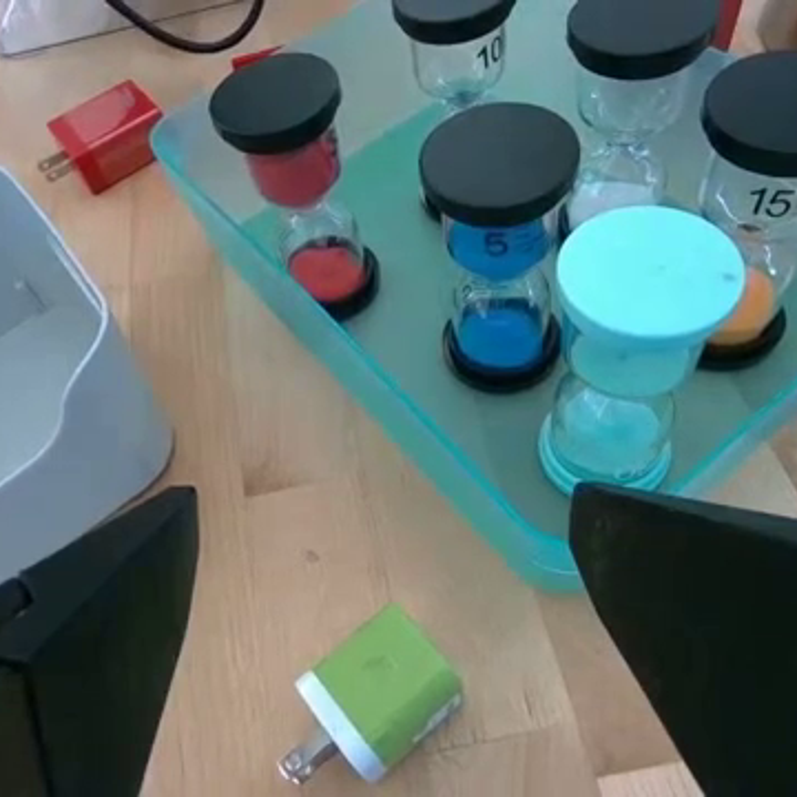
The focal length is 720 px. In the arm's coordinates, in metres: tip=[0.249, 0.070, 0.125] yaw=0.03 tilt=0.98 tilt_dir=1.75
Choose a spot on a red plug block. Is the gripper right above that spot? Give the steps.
Red plug block: at (100, 131)
Spot straight below the gripper: (454, 686)
Gap right in the image ≈ -0.161 m
Gap up in the image ≈ 0.293 m
Image right, in the arm's axes = (cos(yaw), sin(yaw)) = (cos(0.03), sin(0.03)) = (1.000, 0.030)
Image up, in the arm's axes = (-sin(yaw), cos(yaw)) = (-0.030, 1.000)
Move = gap right * image right + gap up * image up = -0.161 * (1.000, 0.030) + 0.293 * (-0.030, 1.000) = (-0.170, 0.288) m
Goal = tip + move = (0.249, 0.070) + (-0.170, 0.288) = (0.079, 0.358) m
Distance to move = sqrt((-0.170)^2 + 0.288^2) = 0.334 m
Lined up (within 0.02 m)? 0.334 >= 0.02, so no
